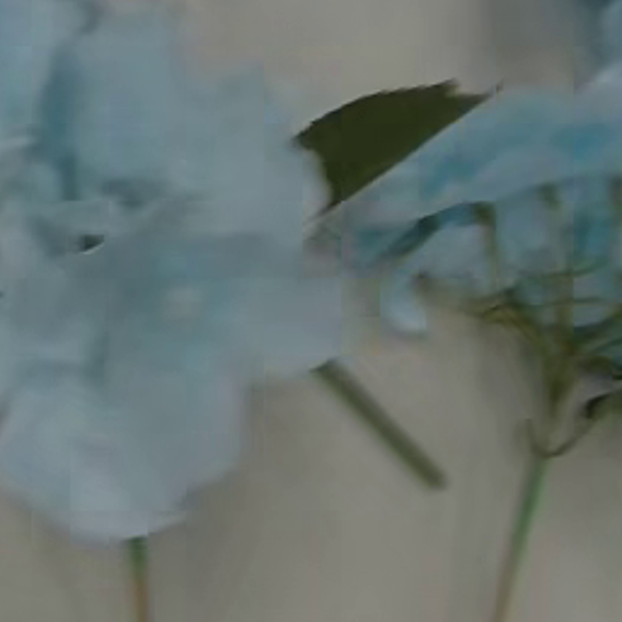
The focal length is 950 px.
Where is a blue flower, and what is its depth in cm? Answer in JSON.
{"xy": [131, 255], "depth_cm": 16.8}
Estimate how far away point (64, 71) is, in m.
0.18
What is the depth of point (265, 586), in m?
0.29
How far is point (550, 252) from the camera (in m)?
0.32
